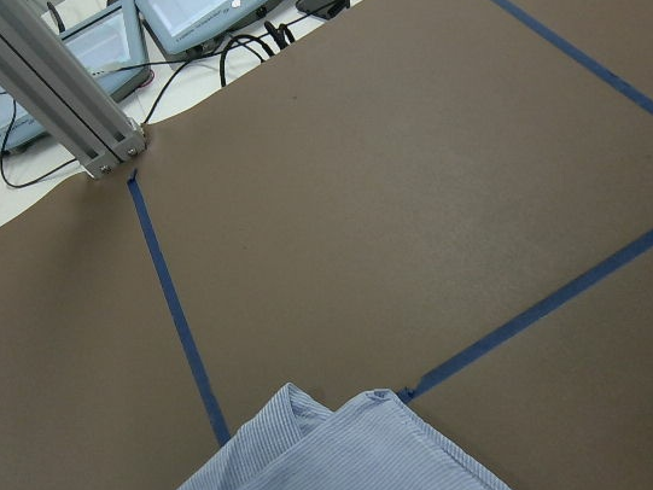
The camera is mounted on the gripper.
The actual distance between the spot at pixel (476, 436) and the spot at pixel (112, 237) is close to 0.382 meters.
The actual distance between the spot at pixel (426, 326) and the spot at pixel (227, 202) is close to 0.229 meters.
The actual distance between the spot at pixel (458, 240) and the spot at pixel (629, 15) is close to 0.260 meters.
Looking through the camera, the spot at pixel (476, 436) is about 0.330 meters away.
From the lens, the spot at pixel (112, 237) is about 0.541 meters away.
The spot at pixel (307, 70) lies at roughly 0.580 meters from the camera.
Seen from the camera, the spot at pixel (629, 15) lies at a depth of 0.471 meters.
